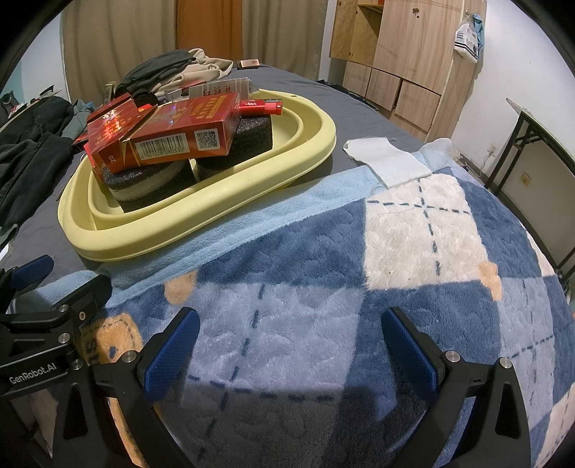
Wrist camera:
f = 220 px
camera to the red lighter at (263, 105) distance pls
About 0.145 m.

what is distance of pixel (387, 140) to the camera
About 0.205 m.

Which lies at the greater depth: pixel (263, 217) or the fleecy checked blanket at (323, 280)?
Pixel (263, 217).

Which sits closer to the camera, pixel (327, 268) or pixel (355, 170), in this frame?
Pixel (327, 268).

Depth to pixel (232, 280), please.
About 0.112 m.

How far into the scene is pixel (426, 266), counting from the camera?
About 0.115 m.

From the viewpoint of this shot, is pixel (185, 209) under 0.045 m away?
No.

